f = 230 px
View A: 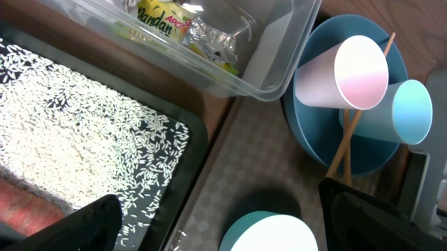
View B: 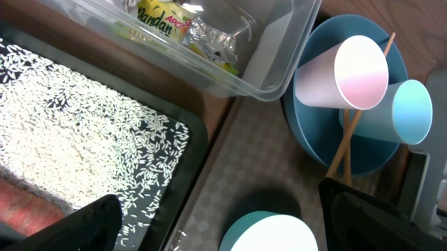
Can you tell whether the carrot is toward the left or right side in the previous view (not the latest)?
Left
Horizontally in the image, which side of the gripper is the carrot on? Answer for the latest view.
Left
